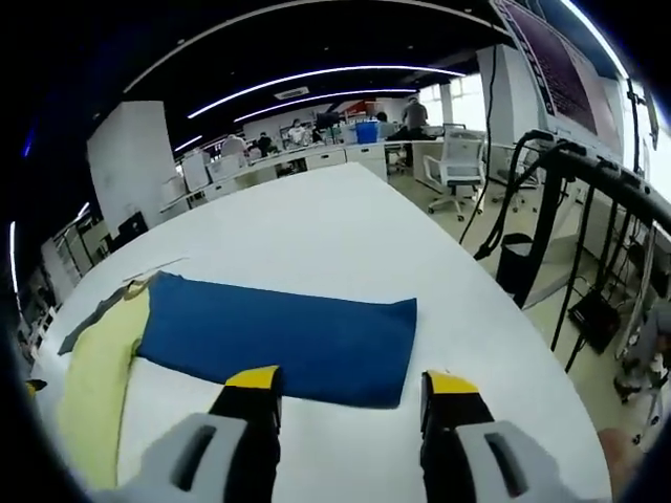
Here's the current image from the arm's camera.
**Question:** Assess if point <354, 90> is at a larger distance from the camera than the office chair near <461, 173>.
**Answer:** yep

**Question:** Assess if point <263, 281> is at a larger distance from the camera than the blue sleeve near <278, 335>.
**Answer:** yep

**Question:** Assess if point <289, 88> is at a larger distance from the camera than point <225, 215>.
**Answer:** yep

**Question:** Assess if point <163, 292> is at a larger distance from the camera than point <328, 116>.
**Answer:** nope

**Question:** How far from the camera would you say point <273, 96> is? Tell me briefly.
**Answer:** The depth is 4.36 metres.

